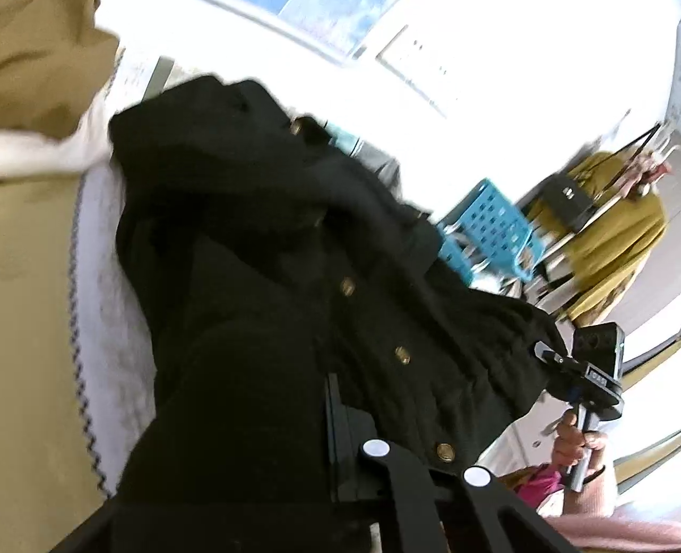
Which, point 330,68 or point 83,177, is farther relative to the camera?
point 330,68

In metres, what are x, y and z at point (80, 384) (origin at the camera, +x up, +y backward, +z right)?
(-0.054, -0.124, -0.134)

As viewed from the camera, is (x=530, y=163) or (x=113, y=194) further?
(x=530, y=163)

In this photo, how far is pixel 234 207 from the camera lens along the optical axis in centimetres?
23.1

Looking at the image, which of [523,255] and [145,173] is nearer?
[145,173]

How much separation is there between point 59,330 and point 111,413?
0.06m

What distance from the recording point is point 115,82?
27.3 cm

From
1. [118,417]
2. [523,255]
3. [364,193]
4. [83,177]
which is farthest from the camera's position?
[523,255]

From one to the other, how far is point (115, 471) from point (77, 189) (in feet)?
0.65

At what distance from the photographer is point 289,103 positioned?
1.488 ft

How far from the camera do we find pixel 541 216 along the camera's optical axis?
113.8 cm

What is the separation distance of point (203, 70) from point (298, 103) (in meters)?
0.16

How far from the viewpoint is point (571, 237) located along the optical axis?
102.1cm

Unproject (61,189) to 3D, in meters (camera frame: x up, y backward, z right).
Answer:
(0.070, -0.170, -0.201)

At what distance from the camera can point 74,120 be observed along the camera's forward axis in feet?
0.54

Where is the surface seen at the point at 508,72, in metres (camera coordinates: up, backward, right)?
(0.456, -0.552, 0.380)

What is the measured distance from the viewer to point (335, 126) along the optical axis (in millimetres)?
525

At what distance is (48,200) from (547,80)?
3.204 feet

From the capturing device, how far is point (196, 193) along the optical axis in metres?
0.21

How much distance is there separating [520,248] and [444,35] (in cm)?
61.8

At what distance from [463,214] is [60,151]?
1008mm

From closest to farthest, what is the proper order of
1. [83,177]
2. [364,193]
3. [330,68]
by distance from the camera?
[83,177], [364,193], [330,68]

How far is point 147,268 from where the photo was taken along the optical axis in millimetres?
182
